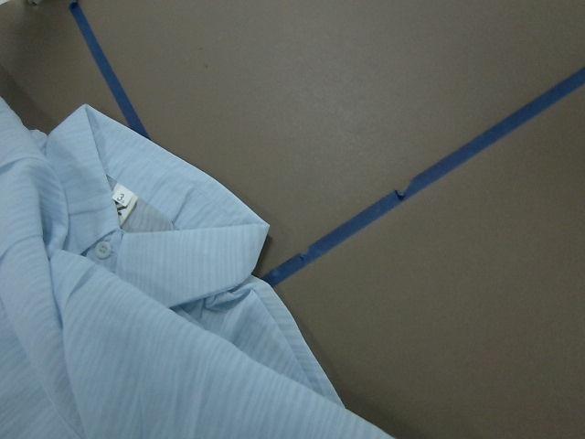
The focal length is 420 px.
Compare the depth of the spot at [117, 176] and the spot at [571, 100]; which is closer to the camera? Return JSON. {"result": "spot at [571, 100]"}
Compare the depth of the spot at [561, 133] and the spot at [289, 37]; which is closer to the camera? Return JSON. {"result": "spot at [561, 133]"}
Compare the depth of the neck label seen at [122, 203] and the spot at [173, 358]; which is closer to the camera? Return JSON. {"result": "spot at [173, 358]"}
What's the depth to the spot at [89, 327] in centimeters? Return JSON. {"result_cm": 25.4}
The spot at [568, 93] is how far from the camera in centimeters? Return JSON. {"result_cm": 27.4}
If I drew a straight line from the neck label seen at [122, 203] to the spot at [89, 327], how long would it be in centimeters? Return JSON. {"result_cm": 9.6}
